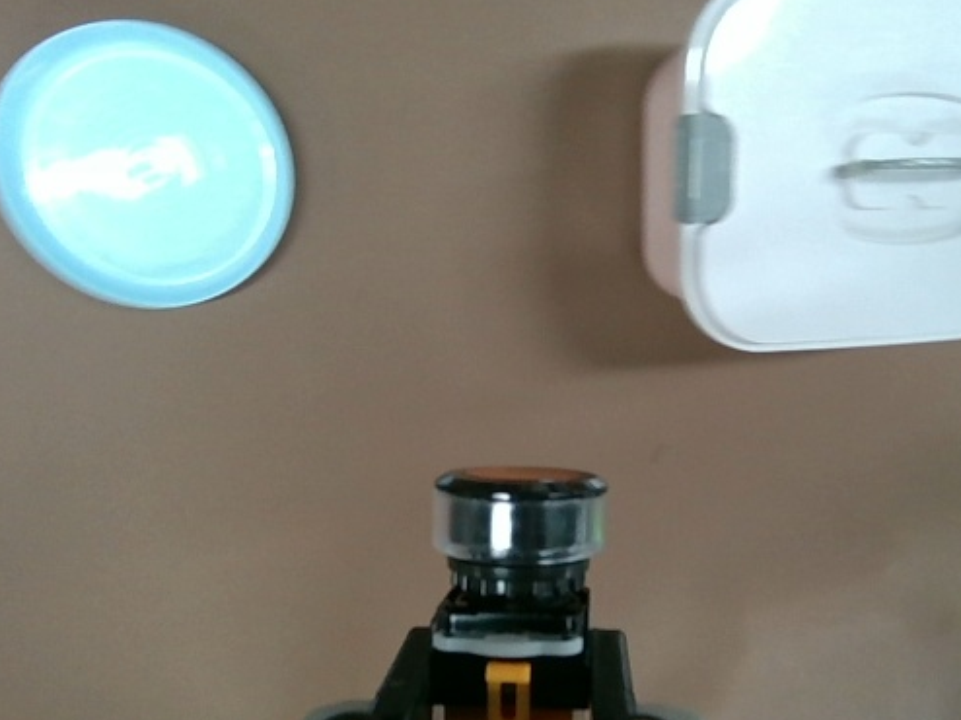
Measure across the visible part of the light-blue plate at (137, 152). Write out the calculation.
Actual size ≈ 18.6 cm
Edges: (139, 22), (139, 306)
Size in the image = 306 - 22 = 284 px
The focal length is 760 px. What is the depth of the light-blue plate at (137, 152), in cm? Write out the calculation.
Depth = focal length · actual size / size in the image = 760 · 18.6 / 284 = 49.8 cm
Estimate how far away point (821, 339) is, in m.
0.524
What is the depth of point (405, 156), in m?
0.566
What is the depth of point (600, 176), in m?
0.607
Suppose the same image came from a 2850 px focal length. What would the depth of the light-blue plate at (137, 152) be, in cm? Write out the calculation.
Depth = focal length · actual size / size in the image = 2850 · 18.6 / 284 = 186.7 cm
